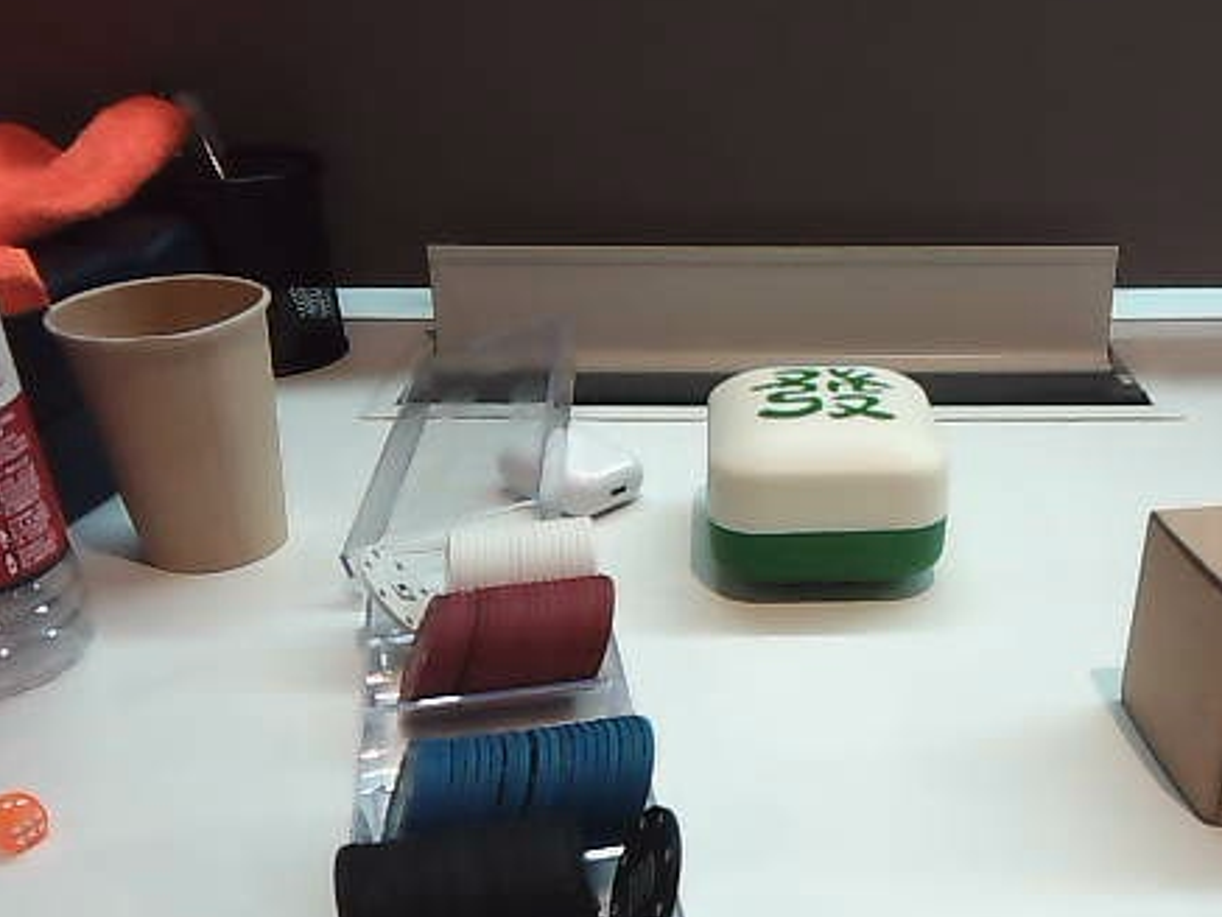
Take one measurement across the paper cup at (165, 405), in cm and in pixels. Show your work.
Real span: about 10.9 cm
Endpoints: (155, 277), (179, 572)
Span in pixels = sqrt((179 - 155)^2 + (572 - 277)^2) = 296 px
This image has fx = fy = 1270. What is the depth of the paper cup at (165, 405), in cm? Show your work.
Depth = focal length * real span / span in pixels = 1270 * 10.9 / 296 = 46.8 cm
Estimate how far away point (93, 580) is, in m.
0.48
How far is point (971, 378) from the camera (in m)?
0.66
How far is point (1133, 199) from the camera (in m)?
0.70
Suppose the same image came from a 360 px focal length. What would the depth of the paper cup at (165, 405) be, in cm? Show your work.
Depth = focal length * real span / span in pixels = 360 * 10.9 / 296 = 13.3 cm
